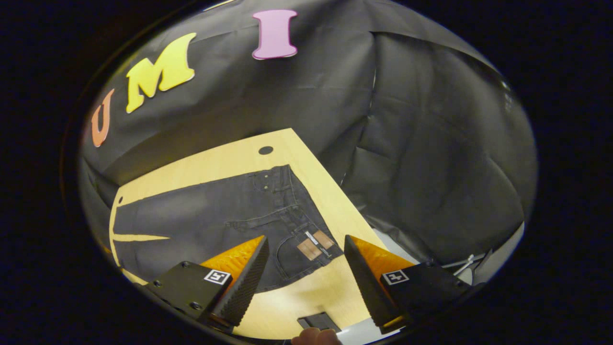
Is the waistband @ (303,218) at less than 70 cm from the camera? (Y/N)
Y
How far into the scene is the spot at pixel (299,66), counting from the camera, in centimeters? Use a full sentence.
Along the camera's viewing axis, the spot at pixel (299,66) is 45.0 cm out.
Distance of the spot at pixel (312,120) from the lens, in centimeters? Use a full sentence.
The camera sees the spot at pixel (312,120) at a depth of 66.2 cm.
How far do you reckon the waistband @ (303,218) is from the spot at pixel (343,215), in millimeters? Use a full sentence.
The Euclidean distance from the waistband @ (303,218) to the spot at pixel (343,215) measures 91 mm.
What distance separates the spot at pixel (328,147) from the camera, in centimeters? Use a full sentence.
Seen from the camera, the spot at pixel (328,147) lies at a depth of 81.8 cm.
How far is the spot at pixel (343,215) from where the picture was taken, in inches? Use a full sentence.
The camera is separated from the spot at pixel (343,215) by 12.8 in.
